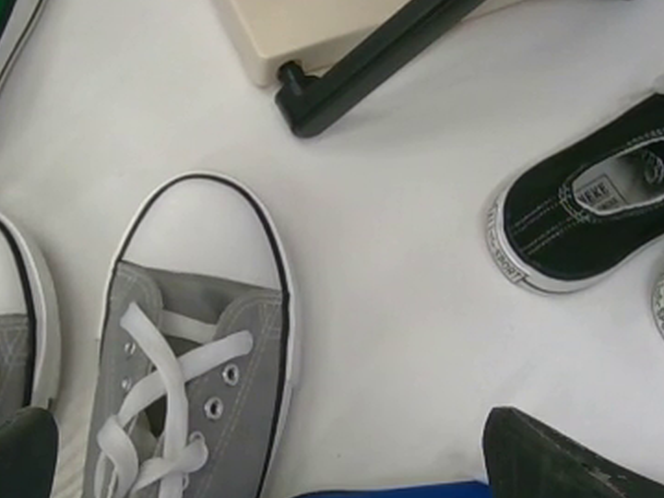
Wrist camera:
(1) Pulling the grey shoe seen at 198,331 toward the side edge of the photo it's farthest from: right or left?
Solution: right
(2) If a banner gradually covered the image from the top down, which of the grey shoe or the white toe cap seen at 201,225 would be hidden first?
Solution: the white toe cap
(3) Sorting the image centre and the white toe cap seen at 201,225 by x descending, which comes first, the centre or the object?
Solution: the centre
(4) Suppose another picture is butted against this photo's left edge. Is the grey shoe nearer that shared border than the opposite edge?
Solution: yes
